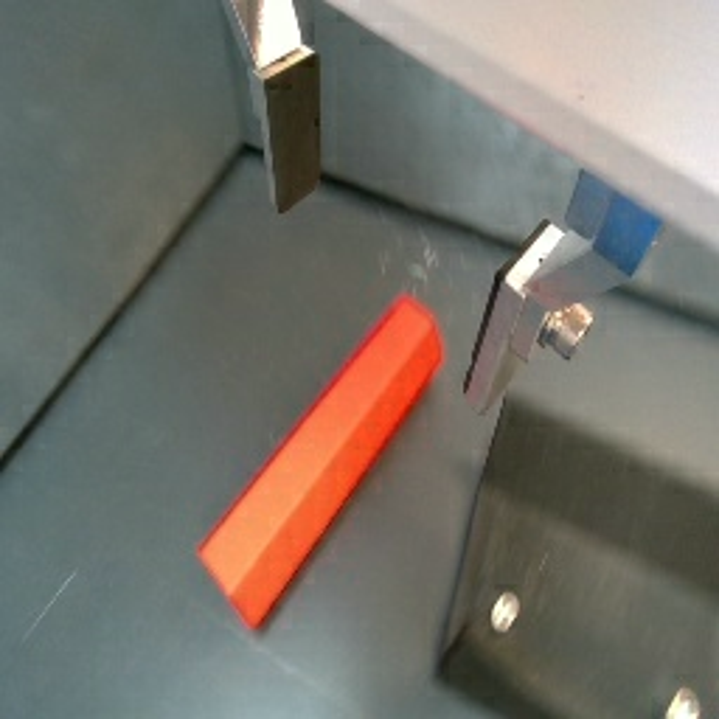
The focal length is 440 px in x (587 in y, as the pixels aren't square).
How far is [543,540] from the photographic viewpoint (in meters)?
0.222

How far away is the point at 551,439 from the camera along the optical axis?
221 millimetres

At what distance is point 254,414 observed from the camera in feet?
0.871

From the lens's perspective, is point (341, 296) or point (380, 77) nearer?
point (341, 296)

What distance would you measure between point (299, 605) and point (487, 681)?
0.306 feet

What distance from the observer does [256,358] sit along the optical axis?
0.284 metres

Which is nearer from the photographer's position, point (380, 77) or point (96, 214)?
point (96, 214)

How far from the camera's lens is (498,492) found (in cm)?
23.3

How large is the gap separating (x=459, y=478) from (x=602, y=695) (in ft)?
0.314

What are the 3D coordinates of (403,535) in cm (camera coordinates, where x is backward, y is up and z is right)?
(-23.2, -6.8, 2.7)

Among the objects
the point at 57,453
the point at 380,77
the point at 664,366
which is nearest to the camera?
the point at 57,453

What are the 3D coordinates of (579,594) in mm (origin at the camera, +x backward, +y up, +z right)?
(-210, -84, 110)

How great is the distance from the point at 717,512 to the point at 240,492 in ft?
0.769

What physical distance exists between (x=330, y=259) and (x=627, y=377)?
8.11 inches

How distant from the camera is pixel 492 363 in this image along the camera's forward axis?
0.130m

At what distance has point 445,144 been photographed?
325mm

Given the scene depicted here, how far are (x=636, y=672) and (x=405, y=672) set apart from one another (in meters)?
0.103

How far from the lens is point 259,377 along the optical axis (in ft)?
0.911

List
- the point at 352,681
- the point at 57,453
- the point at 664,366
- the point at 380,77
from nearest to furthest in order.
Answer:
the point at 352,681 → the point at 57,453 → the point at 664,366 → the point at 380,77

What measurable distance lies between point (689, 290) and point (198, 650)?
0.337m

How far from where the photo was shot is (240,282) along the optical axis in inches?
12.39

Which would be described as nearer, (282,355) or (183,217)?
(282,355)

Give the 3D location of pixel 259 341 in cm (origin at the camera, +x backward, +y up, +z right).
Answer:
(-29.1, 1.1, -6.0)
